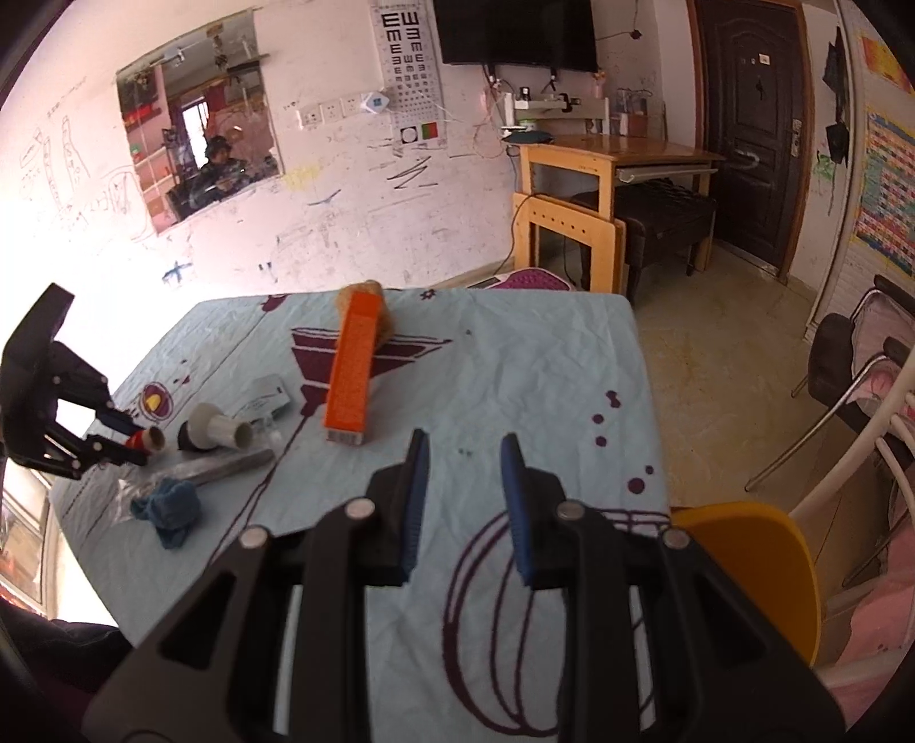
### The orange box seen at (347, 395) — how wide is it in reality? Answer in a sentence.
That'd be about 2.5cm.

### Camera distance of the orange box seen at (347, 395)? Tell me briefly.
Around 20.5cm.

